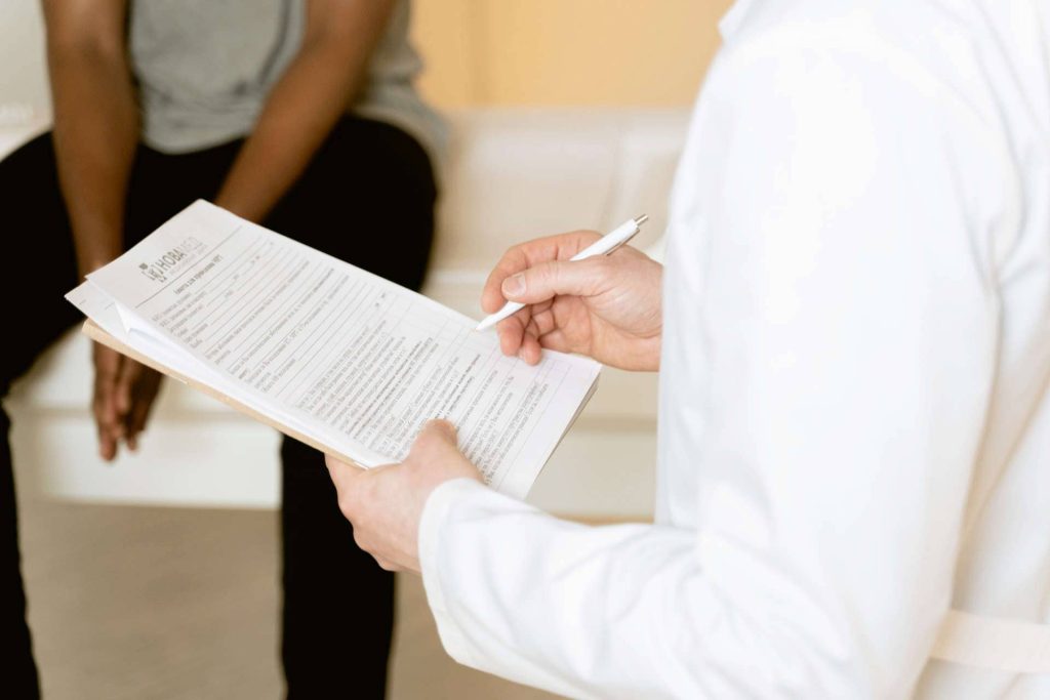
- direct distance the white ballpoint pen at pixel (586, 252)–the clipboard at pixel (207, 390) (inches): 10.3
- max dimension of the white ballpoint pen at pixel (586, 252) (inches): 5.1
